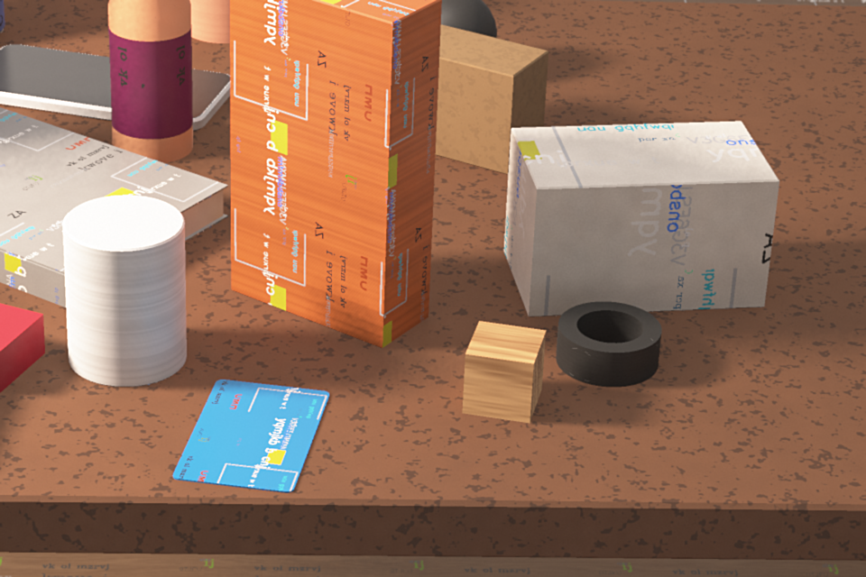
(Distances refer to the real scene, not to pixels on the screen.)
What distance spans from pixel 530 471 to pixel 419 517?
2.21 inches

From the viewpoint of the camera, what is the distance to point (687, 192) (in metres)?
1.13

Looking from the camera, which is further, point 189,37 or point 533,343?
point 189,37

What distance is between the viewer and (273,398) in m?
1.08

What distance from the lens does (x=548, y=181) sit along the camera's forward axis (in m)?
1.13

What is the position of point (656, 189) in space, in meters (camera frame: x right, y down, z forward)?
(0.108, -0.048, 1.131)

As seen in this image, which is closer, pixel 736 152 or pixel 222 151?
pixel 736 152

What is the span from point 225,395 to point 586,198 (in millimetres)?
200

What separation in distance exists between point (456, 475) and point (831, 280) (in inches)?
10.84

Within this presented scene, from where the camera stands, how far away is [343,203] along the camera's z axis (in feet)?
3.61

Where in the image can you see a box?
[640,216]

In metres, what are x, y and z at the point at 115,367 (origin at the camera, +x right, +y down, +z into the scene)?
(-0.147, 0.036, 1.077)

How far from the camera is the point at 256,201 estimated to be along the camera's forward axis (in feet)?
3.72

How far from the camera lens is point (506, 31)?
4.859ft

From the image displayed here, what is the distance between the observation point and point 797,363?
1.12 meters

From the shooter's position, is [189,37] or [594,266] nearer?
[594,266]

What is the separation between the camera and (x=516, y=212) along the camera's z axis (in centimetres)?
117.6

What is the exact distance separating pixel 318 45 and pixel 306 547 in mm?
232

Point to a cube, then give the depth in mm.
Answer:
[503, 371], 1059 mm
